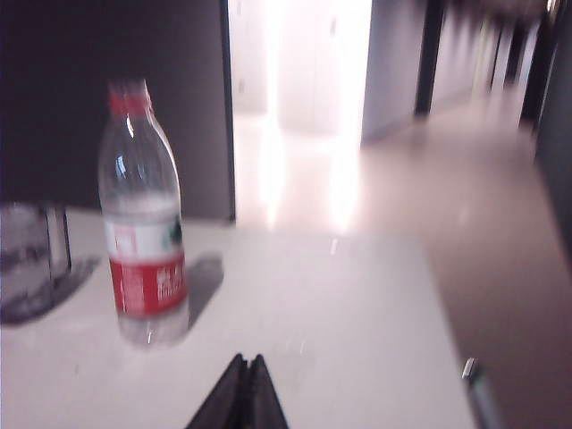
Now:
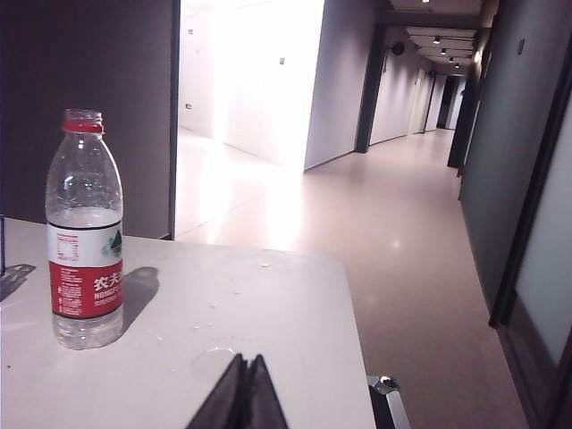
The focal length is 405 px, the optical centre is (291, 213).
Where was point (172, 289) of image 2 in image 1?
[237, 278]
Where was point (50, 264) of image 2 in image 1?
[110, 257]
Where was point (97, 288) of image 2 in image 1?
[160, 282]
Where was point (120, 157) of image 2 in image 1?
[176, 142]
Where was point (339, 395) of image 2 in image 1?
[434, 400]
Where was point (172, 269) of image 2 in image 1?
[236, 256]
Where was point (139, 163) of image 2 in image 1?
[198, 148]
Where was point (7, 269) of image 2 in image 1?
[72, 265]
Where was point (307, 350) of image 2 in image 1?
[390, 346]
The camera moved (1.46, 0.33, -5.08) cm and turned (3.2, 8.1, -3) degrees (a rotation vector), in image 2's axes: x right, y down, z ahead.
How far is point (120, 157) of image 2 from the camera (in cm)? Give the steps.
Match in image 1: (176, 142)
Lens distortion: small
With the camera's turn undone = (176, 142) rotated by (-3.2, -8.1, 3) degrees = (116, 154)
Parallax in x = 116 − 120 = -4 px, too small to triangulate
Depth by eye ≈ 224.3 cm
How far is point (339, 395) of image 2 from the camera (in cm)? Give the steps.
Match in image 1: (434, 400)
Lens distortion: small
With the camera's turn undone = (434, 400) rotated by (-3.2, -8.1, 3) degrees = (365, 426)
Parallax in y = 426 − 395 = 31 px
Pixels from centre = 426 − 213 = 213 px
Depth = (focal length × move down − pixels from centre × move ahead) ÷ parallax = (405 × 0.33 − 213 × (-5.08)) ÷ 31 = (133.65 − (-1082.04)) ÷ 31 = 1215.69 ÷ 31 = 39.2 cm
